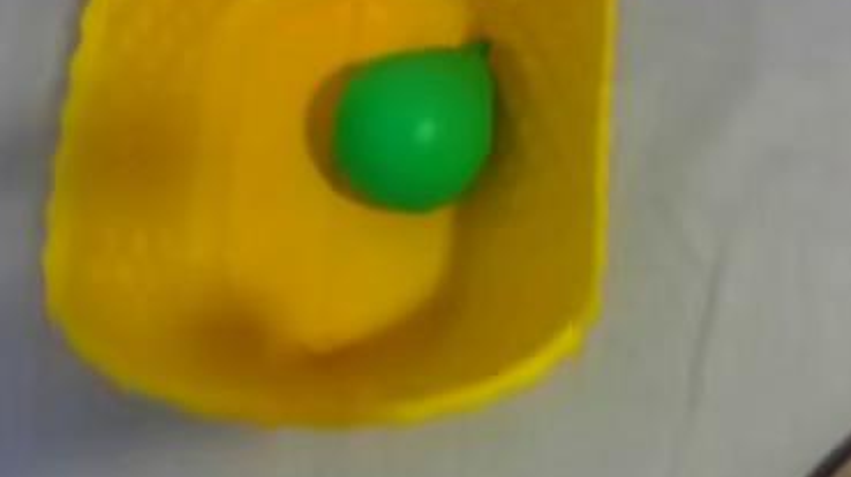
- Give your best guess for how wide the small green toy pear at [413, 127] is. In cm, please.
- About 6.7 cm, judging by the image.
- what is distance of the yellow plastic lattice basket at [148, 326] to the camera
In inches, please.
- Depth: 12.3 in.
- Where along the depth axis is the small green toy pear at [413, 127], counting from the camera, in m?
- About 0.344 m.
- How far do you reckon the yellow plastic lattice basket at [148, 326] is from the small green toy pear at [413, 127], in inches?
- Roughly 5.0 in in a straight line.
